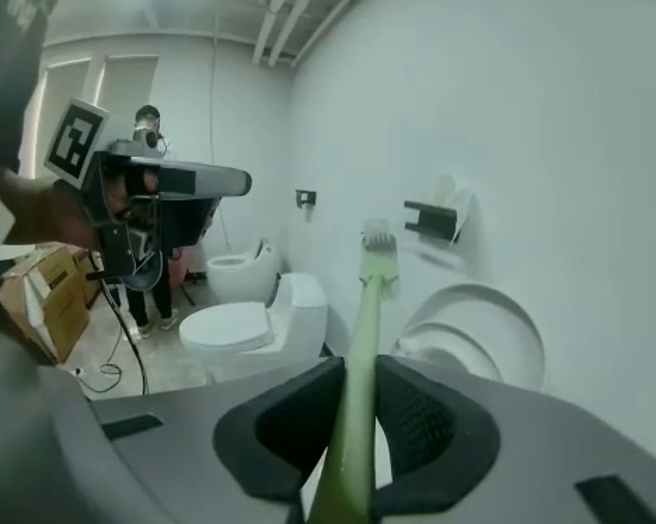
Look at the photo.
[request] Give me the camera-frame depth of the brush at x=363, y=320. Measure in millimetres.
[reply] Looks like 134 millimetres.
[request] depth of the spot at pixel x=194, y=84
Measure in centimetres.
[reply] Roughly 170.3 centimetres from the viewpoint.
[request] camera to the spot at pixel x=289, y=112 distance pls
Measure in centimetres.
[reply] Looks like 216.4 centimetres.
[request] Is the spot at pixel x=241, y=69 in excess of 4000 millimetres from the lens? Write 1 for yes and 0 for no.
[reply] 0
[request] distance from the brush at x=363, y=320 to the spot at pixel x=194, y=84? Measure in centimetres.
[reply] My estimate is 290.2 centimetres.
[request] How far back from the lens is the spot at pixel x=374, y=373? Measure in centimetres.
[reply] Depth: 10.4 centimetres.
